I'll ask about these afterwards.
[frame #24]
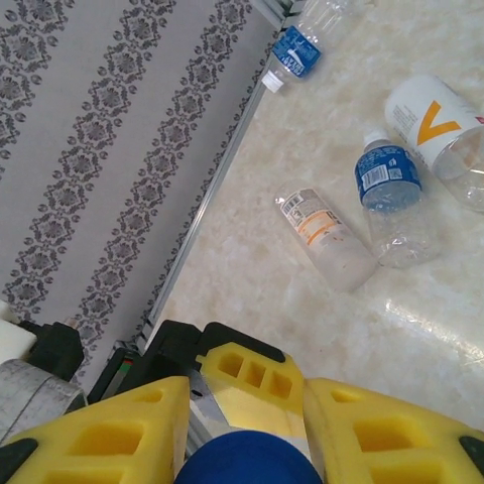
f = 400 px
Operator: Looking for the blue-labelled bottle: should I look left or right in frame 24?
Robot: right
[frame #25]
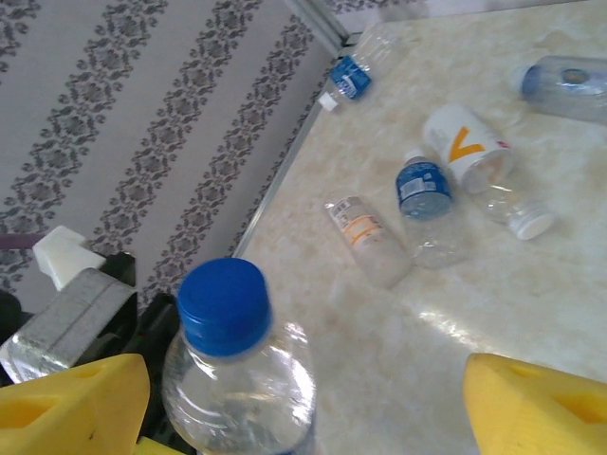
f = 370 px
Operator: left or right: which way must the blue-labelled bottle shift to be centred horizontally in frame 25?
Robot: left
